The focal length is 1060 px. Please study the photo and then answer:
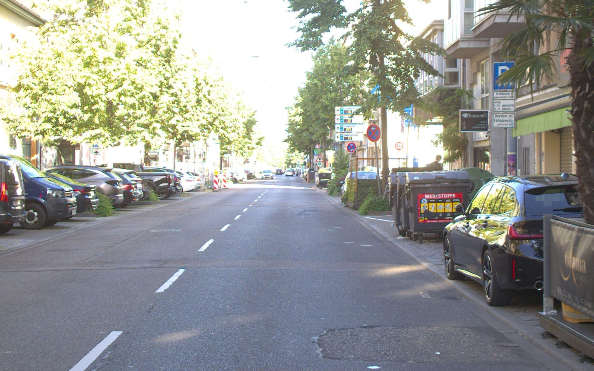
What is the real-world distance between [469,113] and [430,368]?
3394 centimetres

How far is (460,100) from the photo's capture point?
1619 inches

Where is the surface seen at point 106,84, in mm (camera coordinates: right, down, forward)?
(-8044, -4123, 45176)

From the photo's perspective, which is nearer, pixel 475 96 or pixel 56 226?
pixel 56 226

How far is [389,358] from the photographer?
8891 millimetres

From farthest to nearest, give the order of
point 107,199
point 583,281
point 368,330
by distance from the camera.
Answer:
point 107,199, point 368,330, point 583,281

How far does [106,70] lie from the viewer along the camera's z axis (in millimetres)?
45014

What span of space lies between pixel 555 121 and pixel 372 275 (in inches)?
246

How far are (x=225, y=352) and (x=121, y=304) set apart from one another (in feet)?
11.4

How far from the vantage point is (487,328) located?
10723 millimetres

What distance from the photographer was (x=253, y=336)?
977 cm

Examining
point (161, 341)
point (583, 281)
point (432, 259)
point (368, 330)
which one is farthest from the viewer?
point (432, 259)

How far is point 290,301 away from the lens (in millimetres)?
12501

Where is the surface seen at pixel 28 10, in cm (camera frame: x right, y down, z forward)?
(-1215, -774, 4838)

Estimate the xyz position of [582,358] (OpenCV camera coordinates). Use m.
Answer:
(2.37, 1.45, 8.77)

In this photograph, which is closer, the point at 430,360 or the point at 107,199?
the point at 430,360

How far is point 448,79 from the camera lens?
42790 mm

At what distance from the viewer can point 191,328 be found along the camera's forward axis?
33.5 ft

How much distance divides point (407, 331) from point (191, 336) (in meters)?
2.19

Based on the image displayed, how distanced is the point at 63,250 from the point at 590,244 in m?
13.7

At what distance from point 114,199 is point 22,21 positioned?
17.2m

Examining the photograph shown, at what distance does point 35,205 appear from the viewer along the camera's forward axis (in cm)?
2528

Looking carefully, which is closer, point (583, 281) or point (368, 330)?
point (583, 281)
